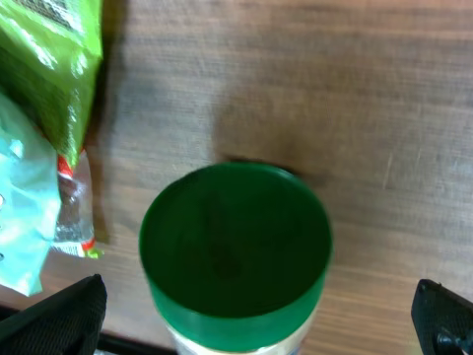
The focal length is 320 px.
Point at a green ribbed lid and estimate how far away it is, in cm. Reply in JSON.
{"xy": [236, 237], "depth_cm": 10.7}
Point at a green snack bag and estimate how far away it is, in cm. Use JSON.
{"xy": [27, 40], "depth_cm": 11.0}
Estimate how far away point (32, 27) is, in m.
0.106
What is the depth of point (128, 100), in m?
0.128
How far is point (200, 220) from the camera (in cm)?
11.1
